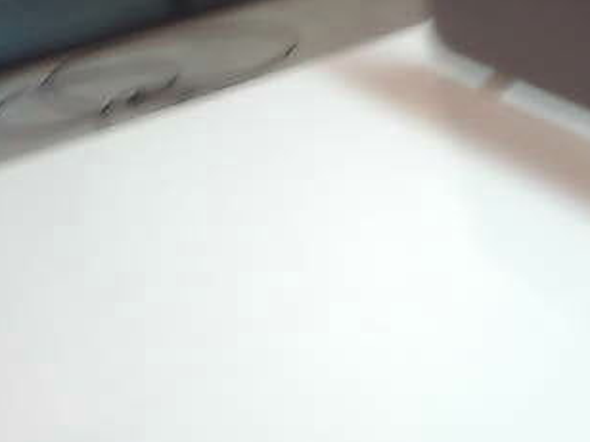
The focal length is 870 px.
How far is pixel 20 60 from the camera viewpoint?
281.9cm

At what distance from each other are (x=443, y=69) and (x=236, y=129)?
0.255m

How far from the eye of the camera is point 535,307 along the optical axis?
62.7cm

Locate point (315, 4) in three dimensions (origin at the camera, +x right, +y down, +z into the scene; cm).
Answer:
(7.3, -78.5, 313.9)

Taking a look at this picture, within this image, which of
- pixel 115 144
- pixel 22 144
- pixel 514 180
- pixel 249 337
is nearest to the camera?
pixel 249 337

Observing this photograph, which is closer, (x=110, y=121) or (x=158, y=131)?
(x=158, y=131)

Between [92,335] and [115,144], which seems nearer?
[92,335]

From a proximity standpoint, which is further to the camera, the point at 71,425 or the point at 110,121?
the point at 110,121

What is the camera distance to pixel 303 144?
0.856 meters

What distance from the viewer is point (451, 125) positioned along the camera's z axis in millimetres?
867

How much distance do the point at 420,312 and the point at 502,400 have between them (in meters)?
0.102

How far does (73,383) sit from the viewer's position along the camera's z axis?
604 mm

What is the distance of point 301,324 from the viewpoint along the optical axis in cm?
63.4

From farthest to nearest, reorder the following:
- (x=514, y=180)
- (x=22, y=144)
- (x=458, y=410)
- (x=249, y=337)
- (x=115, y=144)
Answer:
(x=22, y=144) → (x=115, y=144) → (x=514, y=180) → (x=249, y=337) → (x=458, y=410)

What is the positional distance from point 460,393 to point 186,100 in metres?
2.093

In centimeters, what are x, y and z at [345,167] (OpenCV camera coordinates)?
(4.8, -5.0, 81.4)

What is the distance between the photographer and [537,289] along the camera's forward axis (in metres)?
0.641

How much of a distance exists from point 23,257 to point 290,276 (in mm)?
223

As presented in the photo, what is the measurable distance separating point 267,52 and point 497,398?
2.366 m

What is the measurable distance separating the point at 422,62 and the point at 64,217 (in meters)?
0.447

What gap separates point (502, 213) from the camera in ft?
2.394

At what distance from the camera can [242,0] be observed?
3.186 m

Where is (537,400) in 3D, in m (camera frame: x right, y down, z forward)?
(0.155, 0.116, 0.552)
